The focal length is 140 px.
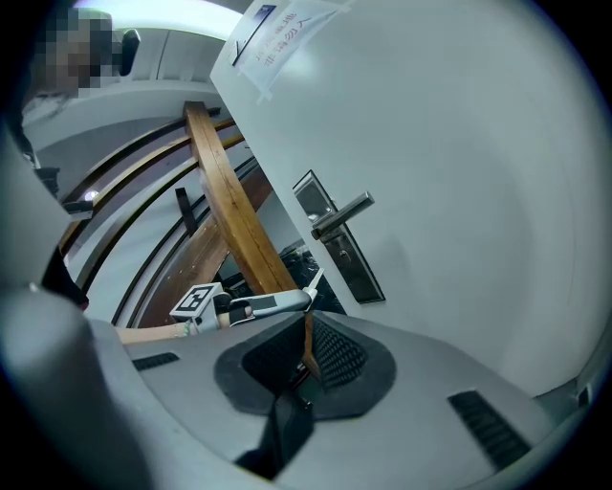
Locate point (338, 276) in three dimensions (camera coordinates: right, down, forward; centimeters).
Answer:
(7.9, 8.4, 35.8)

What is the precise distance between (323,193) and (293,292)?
0.21 m

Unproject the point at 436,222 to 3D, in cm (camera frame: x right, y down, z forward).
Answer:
(21.5, -3.5, 19.3)

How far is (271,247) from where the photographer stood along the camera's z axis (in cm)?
67.0

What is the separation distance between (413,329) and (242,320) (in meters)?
0.37

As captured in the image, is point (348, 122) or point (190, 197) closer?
point (348, 122)

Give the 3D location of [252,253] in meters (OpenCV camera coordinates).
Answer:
(-0.239, 0.043, 0.605)

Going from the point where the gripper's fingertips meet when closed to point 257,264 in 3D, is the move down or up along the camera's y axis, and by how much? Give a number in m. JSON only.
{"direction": "down", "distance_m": 0.039}

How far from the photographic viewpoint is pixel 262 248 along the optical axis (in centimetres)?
64.1

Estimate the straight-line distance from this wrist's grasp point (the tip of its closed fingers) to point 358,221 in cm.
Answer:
22.9

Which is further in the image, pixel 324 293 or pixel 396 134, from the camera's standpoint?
pixel 324 293

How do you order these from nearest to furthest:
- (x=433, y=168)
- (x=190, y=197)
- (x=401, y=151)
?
(x=433, y=168) < (x=401, y=151) < (x=190, y=197)

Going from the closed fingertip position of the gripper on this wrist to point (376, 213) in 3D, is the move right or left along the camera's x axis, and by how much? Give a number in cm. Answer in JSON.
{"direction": "right", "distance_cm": 13.6}

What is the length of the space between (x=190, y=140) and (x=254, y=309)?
106.7 centimetres

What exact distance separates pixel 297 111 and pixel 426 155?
0.927ft

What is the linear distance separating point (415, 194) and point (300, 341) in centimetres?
26.2

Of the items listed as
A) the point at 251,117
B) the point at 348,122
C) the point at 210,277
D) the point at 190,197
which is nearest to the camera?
the point at 348,122

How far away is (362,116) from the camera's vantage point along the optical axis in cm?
19.9

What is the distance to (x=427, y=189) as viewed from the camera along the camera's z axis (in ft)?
0.61

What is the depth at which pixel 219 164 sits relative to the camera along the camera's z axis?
639 mm

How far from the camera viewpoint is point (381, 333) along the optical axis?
0.07 metres

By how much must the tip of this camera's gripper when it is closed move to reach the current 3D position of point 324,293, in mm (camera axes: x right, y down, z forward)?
(140, 345, 999)

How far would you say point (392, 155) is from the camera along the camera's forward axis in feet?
0.66

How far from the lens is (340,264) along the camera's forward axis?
33.7cm

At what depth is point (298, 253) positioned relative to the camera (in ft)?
3.60

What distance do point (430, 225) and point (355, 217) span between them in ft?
0.46
